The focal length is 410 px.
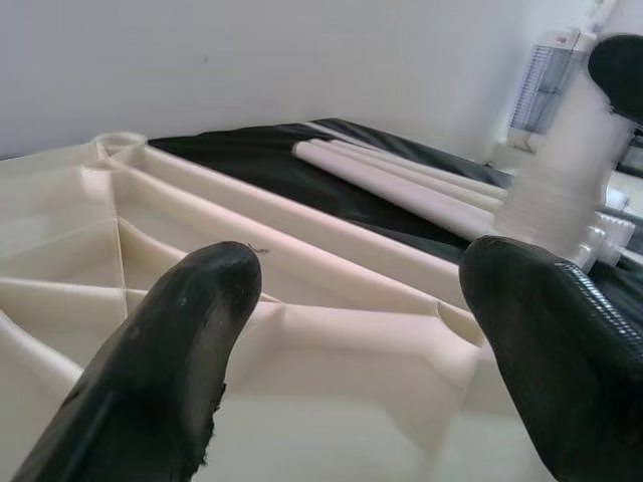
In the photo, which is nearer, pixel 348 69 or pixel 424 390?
pixel 424 390

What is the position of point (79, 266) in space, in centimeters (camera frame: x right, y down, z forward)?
(-17.1, 1.9, 28.1)

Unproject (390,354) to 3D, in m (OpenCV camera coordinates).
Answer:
(0.036, 0.064, 0.226)

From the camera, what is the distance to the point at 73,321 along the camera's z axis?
0.736ft

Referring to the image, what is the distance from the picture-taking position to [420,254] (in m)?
0.298

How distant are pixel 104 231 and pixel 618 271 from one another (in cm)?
48.6

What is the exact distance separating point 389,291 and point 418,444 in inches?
4.02

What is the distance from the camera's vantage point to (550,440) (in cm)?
6.8

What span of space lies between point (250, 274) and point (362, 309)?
181 mm

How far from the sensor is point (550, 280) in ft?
0.232

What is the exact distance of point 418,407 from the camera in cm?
19.9

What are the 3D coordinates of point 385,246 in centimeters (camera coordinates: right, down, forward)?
(4.4, 0.5, 30.3)

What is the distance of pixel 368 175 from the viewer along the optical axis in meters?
0.478

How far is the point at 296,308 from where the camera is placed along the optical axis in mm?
257

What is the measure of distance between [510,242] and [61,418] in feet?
0.286

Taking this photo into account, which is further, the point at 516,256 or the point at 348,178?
the point at 348,178

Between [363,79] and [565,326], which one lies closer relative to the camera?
[565,326]

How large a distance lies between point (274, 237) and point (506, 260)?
0.787ft

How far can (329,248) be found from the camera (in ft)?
1.043

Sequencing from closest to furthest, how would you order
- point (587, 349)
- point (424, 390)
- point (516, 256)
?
point (587, 349) < point (516, 256) < point (424, 390)

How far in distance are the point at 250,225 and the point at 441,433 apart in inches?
7.91

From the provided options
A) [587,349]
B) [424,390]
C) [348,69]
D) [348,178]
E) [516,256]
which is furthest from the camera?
[348,69]

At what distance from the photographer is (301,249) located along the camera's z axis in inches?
11.82
